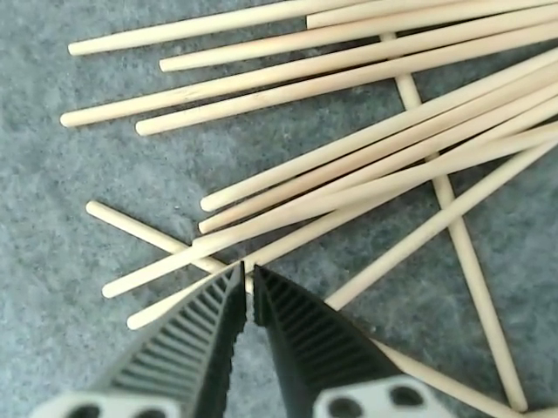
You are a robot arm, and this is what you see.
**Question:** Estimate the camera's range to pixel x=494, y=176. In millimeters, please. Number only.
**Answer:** 139

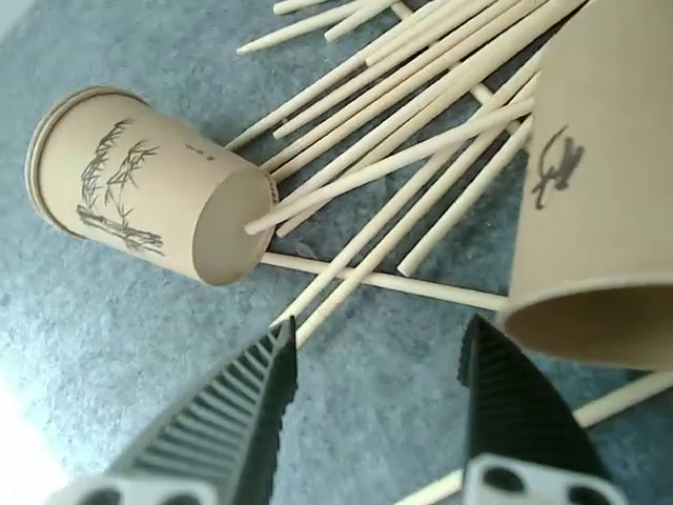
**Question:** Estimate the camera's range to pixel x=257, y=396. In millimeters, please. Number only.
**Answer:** 98

